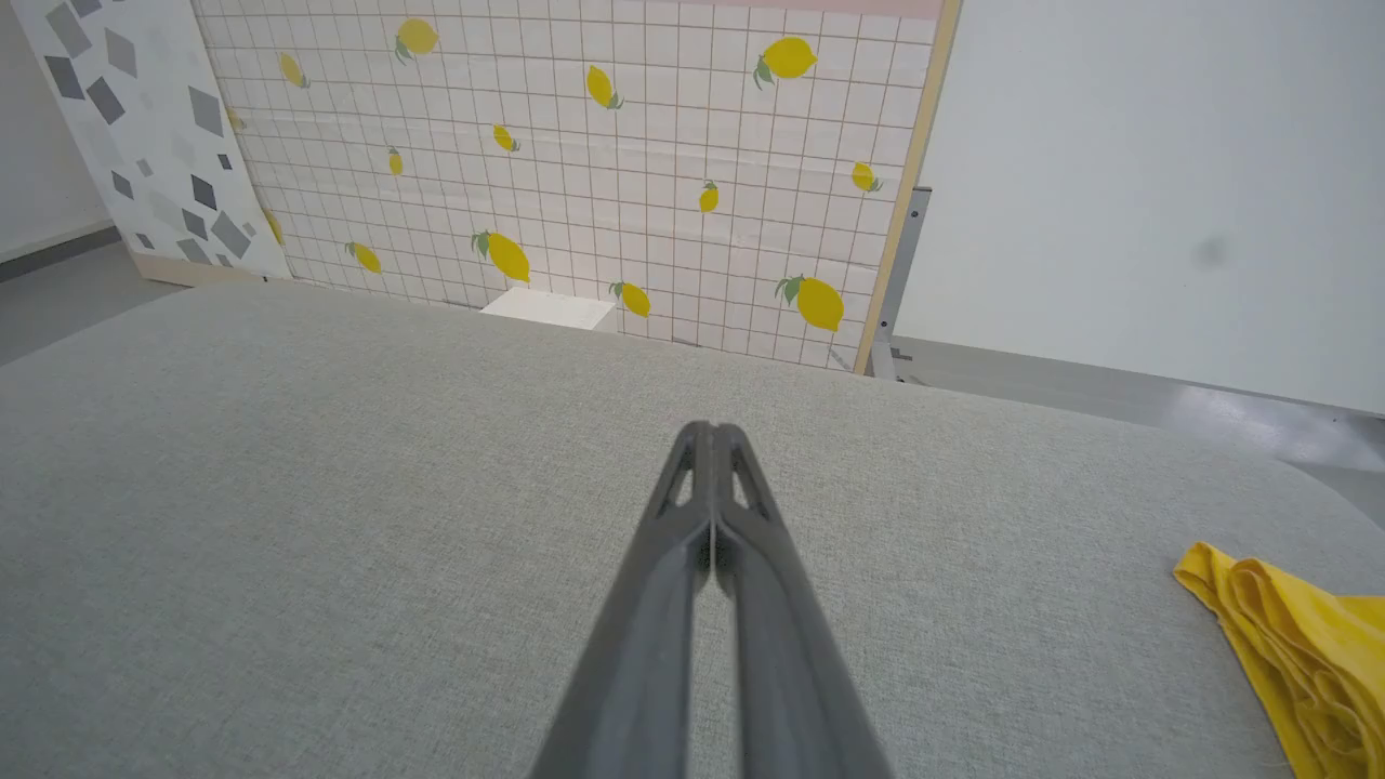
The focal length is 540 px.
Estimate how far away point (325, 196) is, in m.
1.051
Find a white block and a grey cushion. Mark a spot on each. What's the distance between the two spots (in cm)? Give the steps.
White block: pixel (569, 306), depth ≈ 99.0 cm
Grey cushion: pixel (329, 474), depth ≈ 30.1 cm
Difference across the image ≈ 20.1 cm
Depth difference = 99.0 - 30.1 = 68.9 cm
Straight-line distance = √(difference across the image² + depth difference²) = √(20.1² + 68.9²) = 71.8 cm
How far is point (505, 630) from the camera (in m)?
0.232
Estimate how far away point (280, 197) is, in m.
1.082
